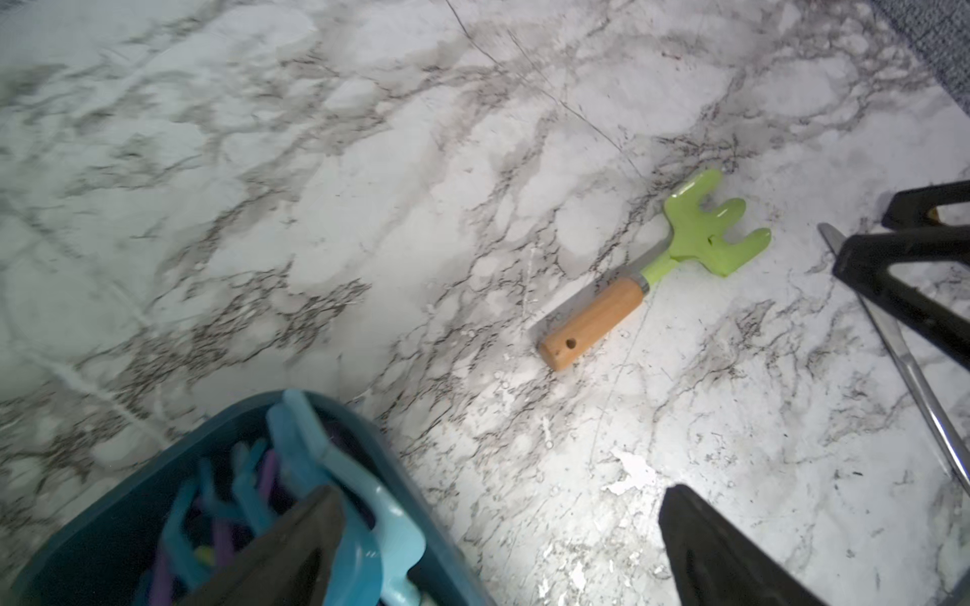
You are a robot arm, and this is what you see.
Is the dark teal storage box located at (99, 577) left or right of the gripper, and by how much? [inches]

7.2 inches left

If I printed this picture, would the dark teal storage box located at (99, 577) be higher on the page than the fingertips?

no

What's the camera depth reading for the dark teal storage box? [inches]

6.1 inches

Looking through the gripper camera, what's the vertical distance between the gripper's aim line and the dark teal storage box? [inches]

3.3 inches down

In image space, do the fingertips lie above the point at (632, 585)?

yes

